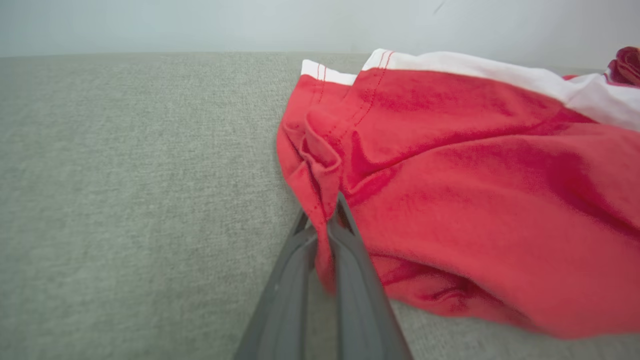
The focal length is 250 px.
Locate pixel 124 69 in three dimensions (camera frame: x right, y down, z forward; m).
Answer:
(-0.133, -0.072, 0.164)

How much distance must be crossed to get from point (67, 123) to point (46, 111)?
0.94 inches

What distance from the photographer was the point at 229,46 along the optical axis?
321 millimetres

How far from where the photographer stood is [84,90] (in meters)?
0.14

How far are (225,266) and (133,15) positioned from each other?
1.079 feet

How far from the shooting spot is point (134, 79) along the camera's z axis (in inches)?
6.10

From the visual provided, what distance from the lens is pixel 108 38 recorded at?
27.7cm

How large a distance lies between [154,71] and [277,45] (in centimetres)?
20.9

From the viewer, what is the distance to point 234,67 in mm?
179

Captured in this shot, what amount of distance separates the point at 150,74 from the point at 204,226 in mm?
127

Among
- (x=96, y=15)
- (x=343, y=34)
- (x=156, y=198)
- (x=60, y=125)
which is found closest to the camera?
(x=156, y=198)

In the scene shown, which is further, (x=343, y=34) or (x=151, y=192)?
(x=343, y=34)

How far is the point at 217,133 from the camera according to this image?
0.13 metres

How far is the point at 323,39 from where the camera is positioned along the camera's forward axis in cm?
34.6

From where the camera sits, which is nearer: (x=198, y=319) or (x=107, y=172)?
(x=198, y=319)

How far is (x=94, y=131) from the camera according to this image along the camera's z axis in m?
0.12

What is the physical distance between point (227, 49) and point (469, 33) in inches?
15.09

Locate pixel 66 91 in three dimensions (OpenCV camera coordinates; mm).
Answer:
(-154, -51, 142)

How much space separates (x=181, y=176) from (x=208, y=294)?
0.177 feet

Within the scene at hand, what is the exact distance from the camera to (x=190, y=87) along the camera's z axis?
15.3cm

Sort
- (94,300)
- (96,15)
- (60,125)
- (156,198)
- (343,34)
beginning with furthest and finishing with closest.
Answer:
1. (343,34)
2. (96,15)
3. (60,125)
4. (156,198)
5. (94,300)

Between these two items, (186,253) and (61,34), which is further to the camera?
(61,34)

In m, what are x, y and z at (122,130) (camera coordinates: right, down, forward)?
(-0.100, -0.022, 0.123)
